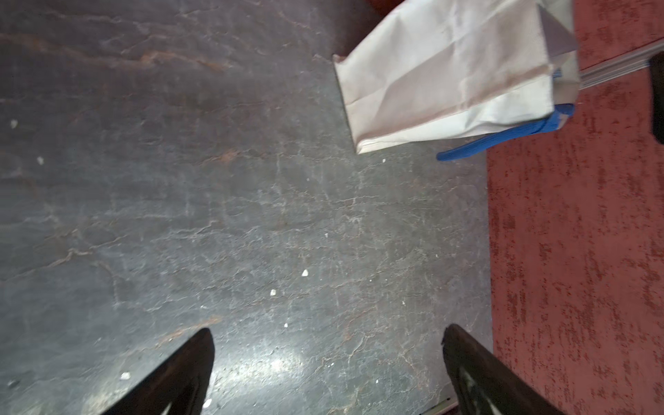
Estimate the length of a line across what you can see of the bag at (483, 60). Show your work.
Physical size ≈ 34.1 cm
Edges: (339, 83), (576, 46)
Size in pixels = √((576 - 339)² + (83 - 46)²) = 240 px
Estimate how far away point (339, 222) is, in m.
0.36
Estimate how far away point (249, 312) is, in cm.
26.7
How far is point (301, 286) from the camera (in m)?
0.31
